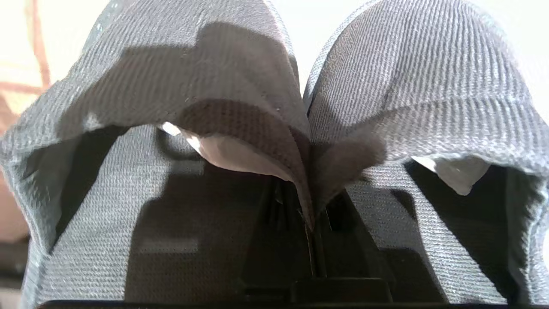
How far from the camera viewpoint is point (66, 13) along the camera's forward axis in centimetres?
45.3

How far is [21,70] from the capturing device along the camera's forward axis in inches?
18.61

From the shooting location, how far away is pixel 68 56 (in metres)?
0.467

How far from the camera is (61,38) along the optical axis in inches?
18.16

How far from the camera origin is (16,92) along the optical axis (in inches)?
18.88

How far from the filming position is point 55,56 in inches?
18.39
